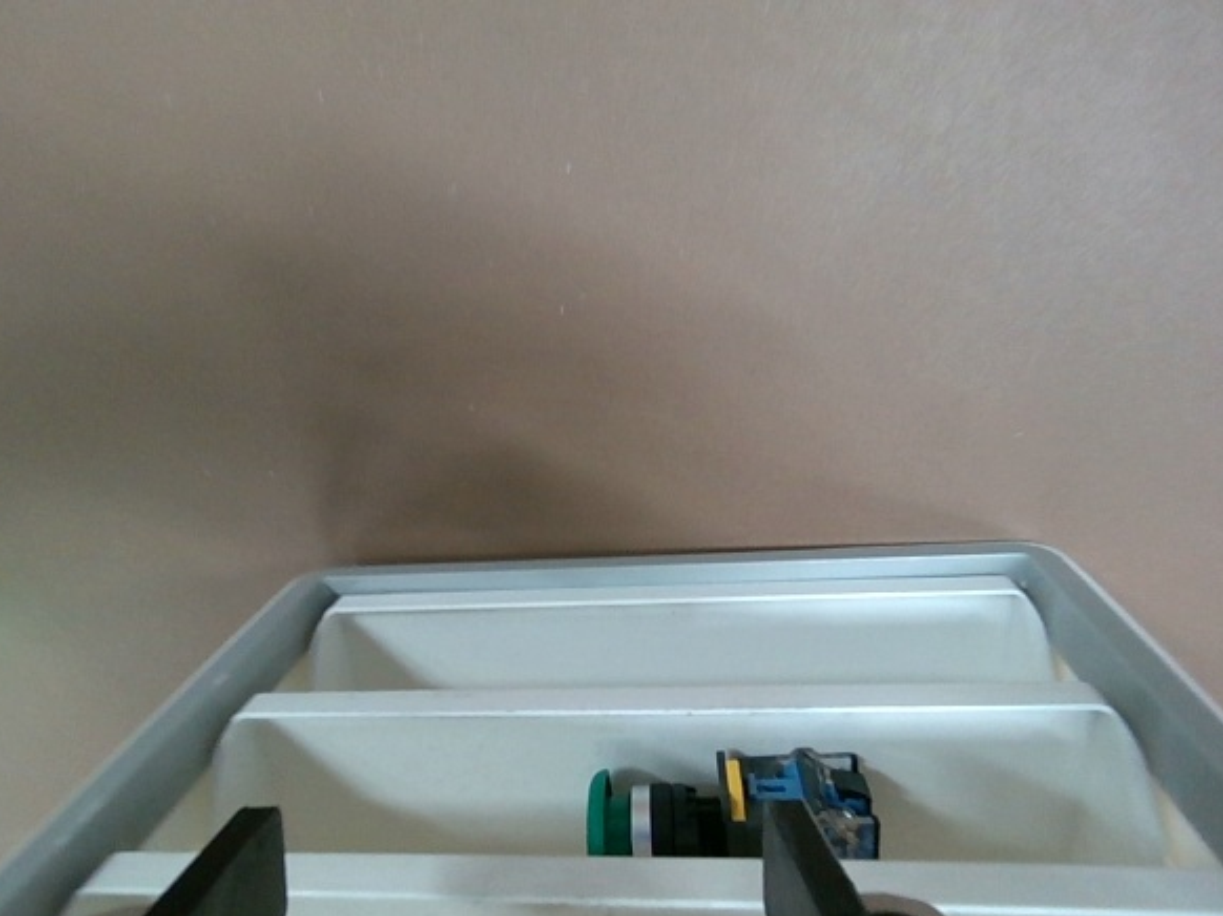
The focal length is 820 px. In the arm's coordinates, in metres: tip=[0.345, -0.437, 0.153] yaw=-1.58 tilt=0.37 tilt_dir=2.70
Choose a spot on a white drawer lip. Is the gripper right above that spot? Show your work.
White drawer lip: at (534, 891)
Going straight down, the gripper lands at: (619, 505)
Offset right in the picture ≈ -0.001 m
Offset up in the picture ≈ -0.023 m
Picture right, in the arm's axes = (cos(yaw), sin(yaw)) = (cos(-1.58), sin(-1.58)) = (-0.009, -1.000)
Picture up, in the arm's axes = (-sin(yaw), cos(yaw)) = (1.000, -0.009)
Move = offset right · picture right + offset up · picture up = -0.001 · (-0.009, -1.000) + (-0.023) · (1.000, -0.009) = (-0.023, 0.001) m
New position = tip + move = (0.345, -0.437) + (-0.023, 0.001) = (0.322, -0.436) m
Length of the move = √((-0.023)² + 0.001²) = 0.023 m
Lined up (within 0.02 m)? 0.023 ≥ 0.02, so no
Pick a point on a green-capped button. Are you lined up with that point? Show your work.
Green-capped button: at (723, 807)
Going straight down, the gripper lands at: (619, 505)
Offset right in the picture ≈ 0.040 m
Offset up in the picture ≈ -0.038 m
Picture right, in the arm's axes = (cos(yaw), sin(yaw)) = (cos(-1.58), sin(-1.58)) = (-0.009, -1.000)
Picture up, in the arm's axes = (-sin(yaw), cos(yaw)) = (1.000, -0.009)
Move = offset right · picture right + offset up · picture up = 0.040 · (-0.009, -1.000) + (-0.038) · (1.000, -0.009) = (-0.038, -0.040) m
New position = tip + move = (0.345, -0.437) + (-0.038, -0.040) = (0.307, -0.477) m
Length of the move = √((-0.038)² + (-0.040)²) = 0.055 m
Lined up (within 0.02 m)? 0.055 ≥ 0.02, so no
